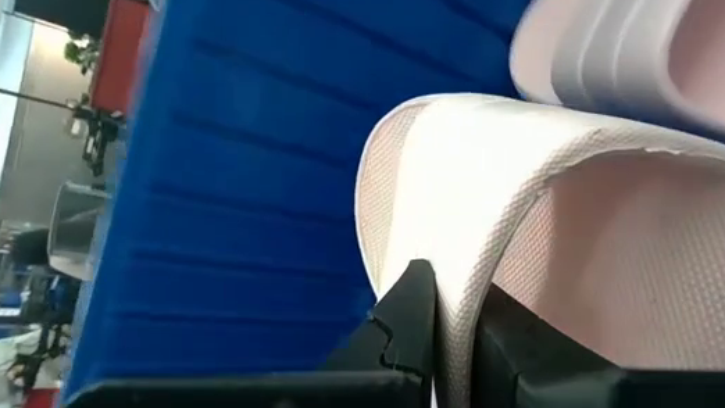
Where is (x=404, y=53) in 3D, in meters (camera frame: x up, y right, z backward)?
(0.077, 0.022, -0.229)

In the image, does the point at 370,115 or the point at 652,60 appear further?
the point at 370,115

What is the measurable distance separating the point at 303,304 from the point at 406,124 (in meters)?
0.13

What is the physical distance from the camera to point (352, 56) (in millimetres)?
218

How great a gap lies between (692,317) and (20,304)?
3.83m

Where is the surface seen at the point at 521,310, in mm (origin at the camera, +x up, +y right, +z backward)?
(-18, 28, -76)

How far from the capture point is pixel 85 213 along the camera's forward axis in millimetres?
2861

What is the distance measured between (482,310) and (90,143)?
3105mm

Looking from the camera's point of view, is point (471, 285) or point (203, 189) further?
point (203, 189)

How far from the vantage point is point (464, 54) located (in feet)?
0.80

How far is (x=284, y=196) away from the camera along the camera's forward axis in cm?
22.9

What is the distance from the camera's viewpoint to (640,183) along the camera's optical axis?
121mm

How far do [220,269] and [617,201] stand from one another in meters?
0.18

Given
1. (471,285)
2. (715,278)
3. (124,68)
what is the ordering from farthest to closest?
1. (124,68)
2. (715,278)
3. (471,285)

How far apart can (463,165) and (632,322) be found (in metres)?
0.08

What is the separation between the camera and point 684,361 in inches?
4.85

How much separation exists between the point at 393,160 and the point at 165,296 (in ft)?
0.43

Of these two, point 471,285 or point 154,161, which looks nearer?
point 471,285

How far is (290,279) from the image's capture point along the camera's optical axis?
0.816 feet

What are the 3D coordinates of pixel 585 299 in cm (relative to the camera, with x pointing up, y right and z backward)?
(-3.1, 7.2, -13.9)

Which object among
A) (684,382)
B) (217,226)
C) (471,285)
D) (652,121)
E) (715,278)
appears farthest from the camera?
(217,226)

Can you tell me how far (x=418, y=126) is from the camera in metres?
0.17

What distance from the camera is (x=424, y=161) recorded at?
0.14 meters
